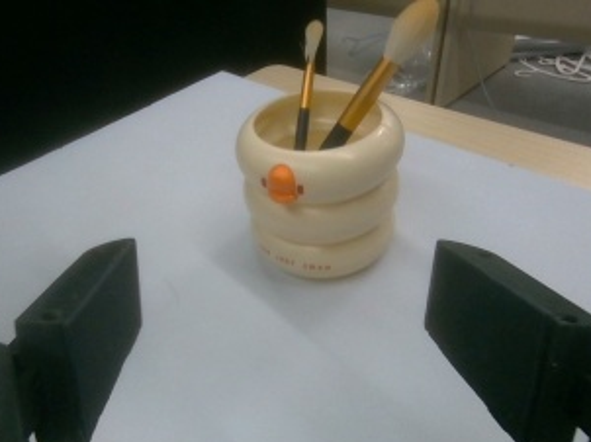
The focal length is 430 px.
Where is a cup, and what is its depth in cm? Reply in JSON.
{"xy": [321, 192], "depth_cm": 23.7}
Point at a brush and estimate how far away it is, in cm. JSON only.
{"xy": [413, 28], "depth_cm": 23.4}
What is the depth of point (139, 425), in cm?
23.6
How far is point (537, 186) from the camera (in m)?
0.332
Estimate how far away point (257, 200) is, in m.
0.271
